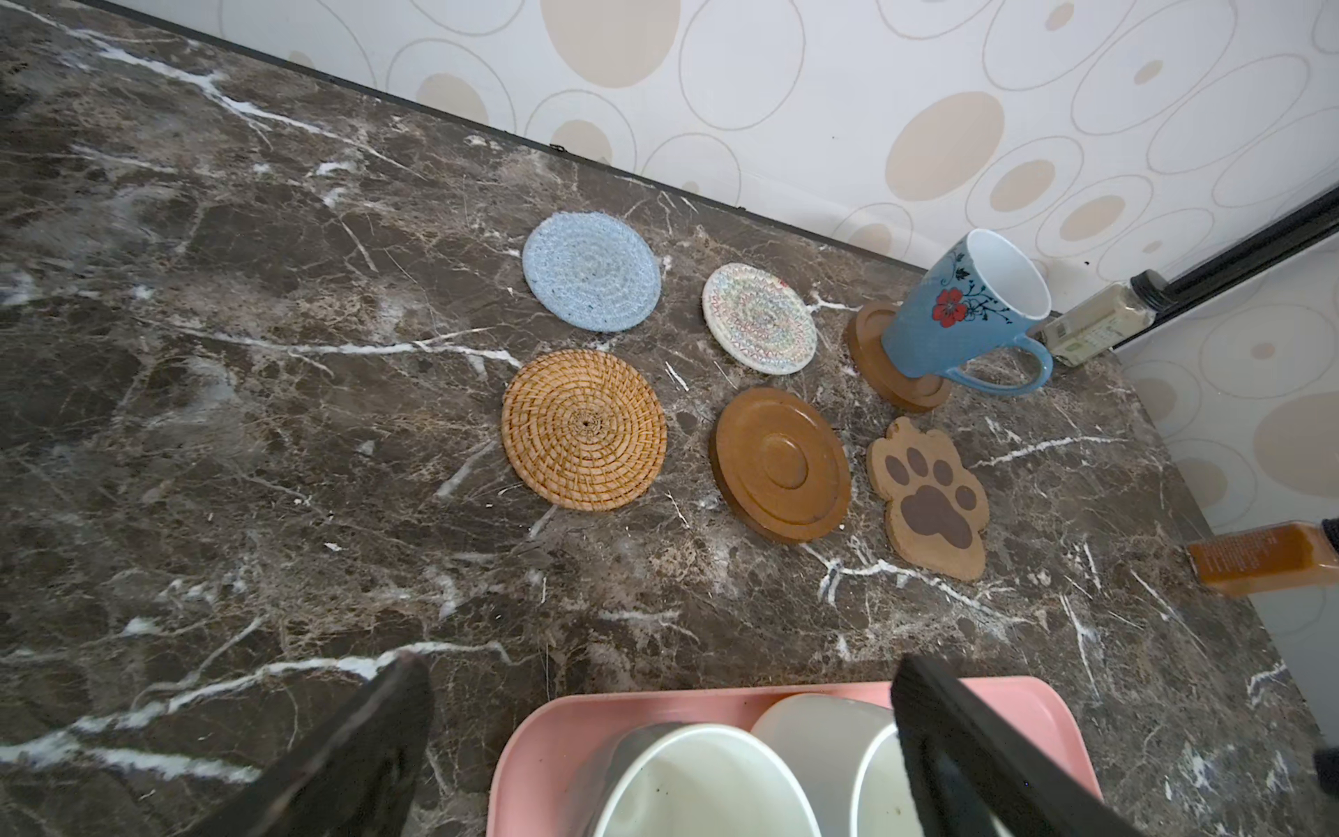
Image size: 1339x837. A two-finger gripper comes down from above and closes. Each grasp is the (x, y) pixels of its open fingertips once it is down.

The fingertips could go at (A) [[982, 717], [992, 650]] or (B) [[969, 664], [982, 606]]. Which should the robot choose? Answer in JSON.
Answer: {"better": "A", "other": "misses"}

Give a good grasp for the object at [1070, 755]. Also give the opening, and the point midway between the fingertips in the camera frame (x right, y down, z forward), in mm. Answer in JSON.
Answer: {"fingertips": [[1020, 647], [1028, 758]], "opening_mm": 67, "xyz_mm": [251, 183, 327]}

